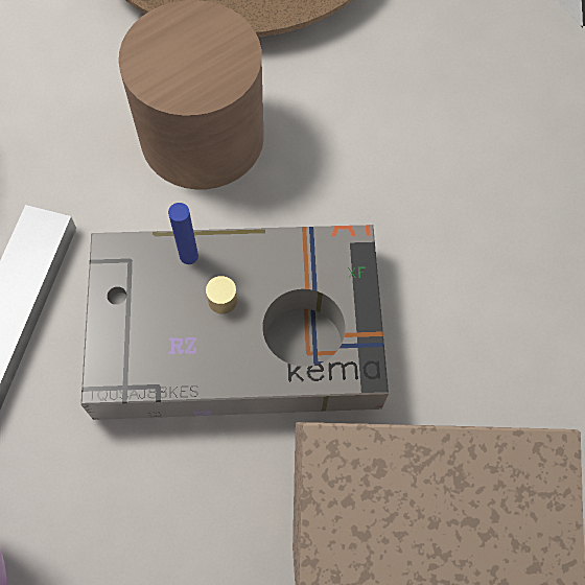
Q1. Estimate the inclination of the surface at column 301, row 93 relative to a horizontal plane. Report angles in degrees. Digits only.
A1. 0

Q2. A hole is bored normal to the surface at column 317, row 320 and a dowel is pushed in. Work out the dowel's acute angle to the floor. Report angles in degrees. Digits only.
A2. 90

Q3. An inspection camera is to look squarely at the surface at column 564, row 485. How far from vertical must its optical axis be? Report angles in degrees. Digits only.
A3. 14

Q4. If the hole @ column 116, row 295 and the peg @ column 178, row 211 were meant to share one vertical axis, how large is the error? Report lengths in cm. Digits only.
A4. 2.8

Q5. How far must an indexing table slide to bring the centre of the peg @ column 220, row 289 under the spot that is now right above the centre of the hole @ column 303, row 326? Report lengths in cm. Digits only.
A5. 2.9

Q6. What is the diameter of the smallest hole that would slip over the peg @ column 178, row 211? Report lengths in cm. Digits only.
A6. 0.6

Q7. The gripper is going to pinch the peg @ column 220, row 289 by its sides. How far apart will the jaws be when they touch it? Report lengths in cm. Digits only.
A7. 1.0

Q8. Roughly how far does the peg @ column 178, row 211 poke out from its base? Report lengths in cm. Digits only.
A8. 3.1

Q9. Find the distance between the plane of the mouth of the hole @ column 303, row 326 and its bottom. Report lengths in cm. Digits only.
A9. 1.8

